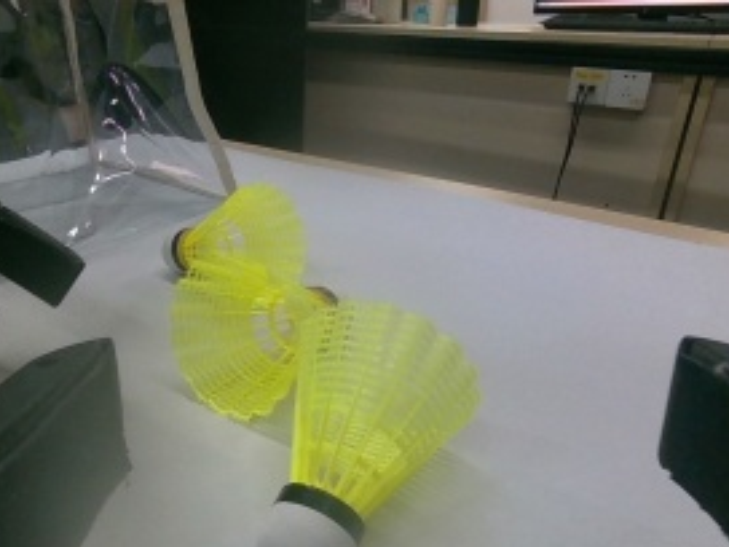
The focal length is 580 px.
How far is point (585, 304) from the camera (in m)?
0.31
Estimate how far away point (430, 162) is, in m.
1.69
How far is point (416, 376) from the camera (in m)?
0.18
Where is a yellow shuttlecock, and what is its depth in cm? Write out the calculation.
Position in the image: (384, 374)
Opposite edges: (263, 529), (425, 322)
Size in the image = √((425 - 263)² + (529 - 322)²) = 263 px
Real size ≈ 7.5 cm
Distance from the camera = focal length × real size / size in the image = 580 × 7.5 / 263 = 16.5 cm
